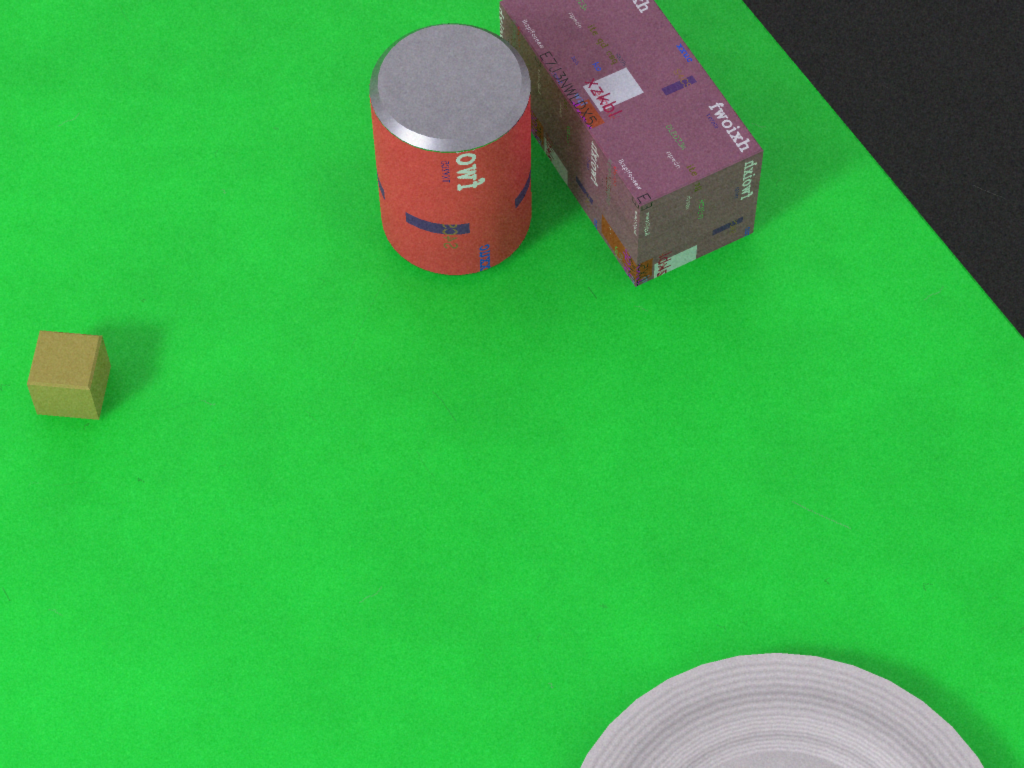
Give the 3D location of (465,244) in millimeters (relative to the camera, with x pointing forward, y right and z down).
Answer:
(1203, -22, -67)

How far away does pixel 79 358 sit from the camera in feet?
3.851

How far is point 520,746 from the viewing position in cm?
110.4

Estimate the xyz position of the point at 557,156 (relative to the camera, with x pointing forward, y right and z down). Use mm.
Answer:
(1251, 23, -113)

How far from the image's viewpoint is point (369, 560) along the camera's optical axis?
115.2cm

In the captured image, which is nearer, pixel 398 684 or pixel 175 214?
pixel 398 684

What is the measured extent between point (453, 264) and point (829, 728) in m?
0.292

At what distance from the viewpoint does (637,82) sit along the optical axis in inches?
47.36

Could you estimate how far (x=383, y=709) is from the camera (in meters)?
1.114

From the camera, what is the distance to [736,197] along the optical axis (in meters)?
1.205

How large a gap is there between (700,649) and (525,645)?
78mm

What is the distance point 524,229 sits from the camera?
1.229 m

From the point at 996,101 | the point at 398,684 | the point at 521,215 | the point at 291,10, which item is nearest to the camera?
the point at 398,684

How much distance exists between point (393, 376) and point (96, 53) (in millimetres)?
252

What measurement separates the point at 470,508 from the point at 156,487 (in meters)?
0.146

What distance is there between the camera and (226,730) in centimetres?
111.0

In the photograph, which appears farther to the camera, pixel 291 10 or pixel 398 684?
pixel 291 10

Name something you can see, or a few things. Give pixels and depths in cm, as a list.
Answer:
- block (69, 374): 116.9 cm
